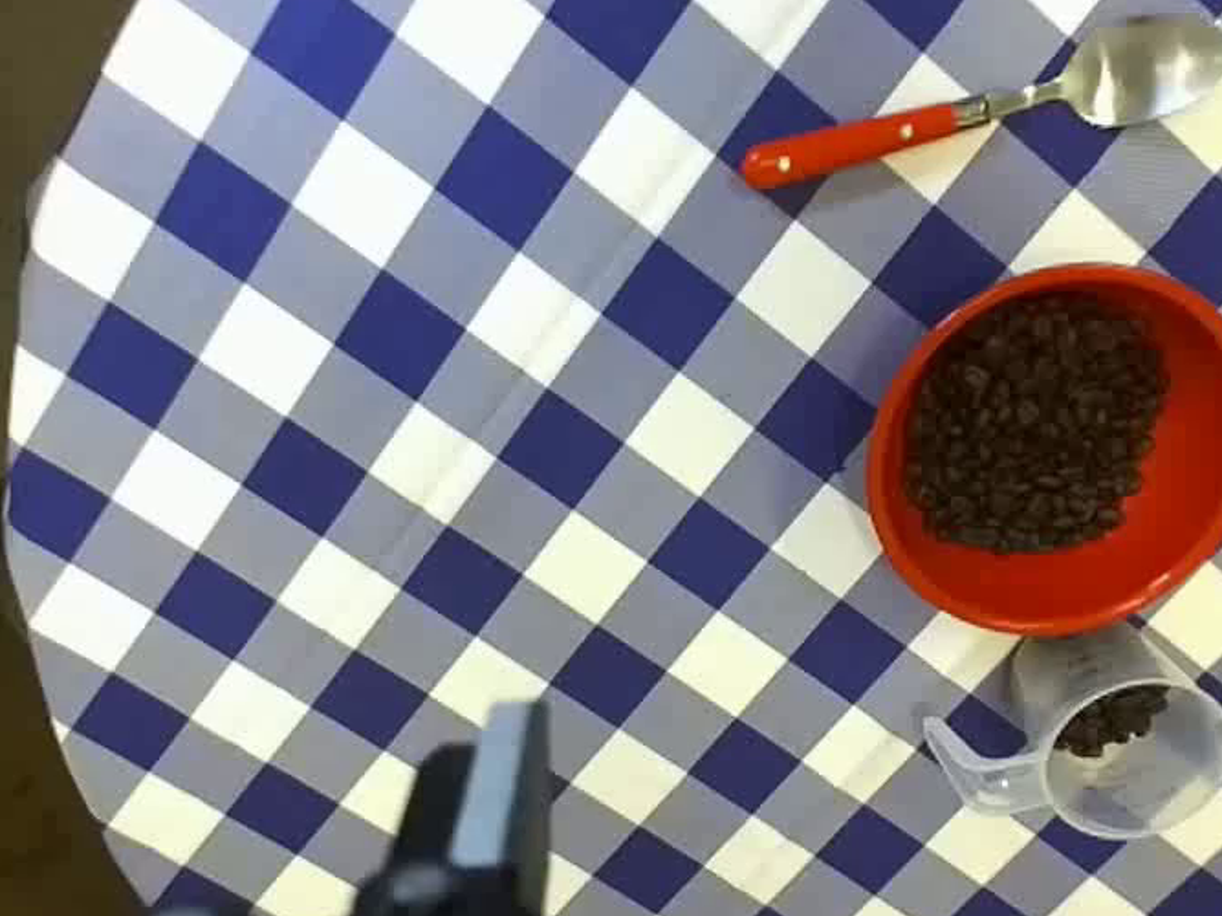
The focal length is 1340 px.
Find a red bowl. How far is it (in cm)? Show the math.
Position in the image: (1202, 435)
Edge pixels: (955, 314), (1175, 588)
Span in pixels = sqrt((1175 - 955)^2 + (588 - 314)^2) = 351 px
Actual span ≈ 16.0 cm
Distance from the camera = focal length * actual span / span in pixels = 1340 * 16.0 / 351 = 61.1 cm
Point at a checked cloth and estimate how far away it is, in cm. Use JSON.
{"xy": [585, 574], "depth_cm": 63.6}
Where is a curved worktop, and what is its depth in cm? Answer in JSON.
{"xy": [585, 418], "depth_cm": 60.4}
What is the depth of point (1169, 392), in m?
0.60
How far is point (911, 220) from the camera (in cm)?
56.9
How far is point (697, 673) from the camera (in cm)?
65.9
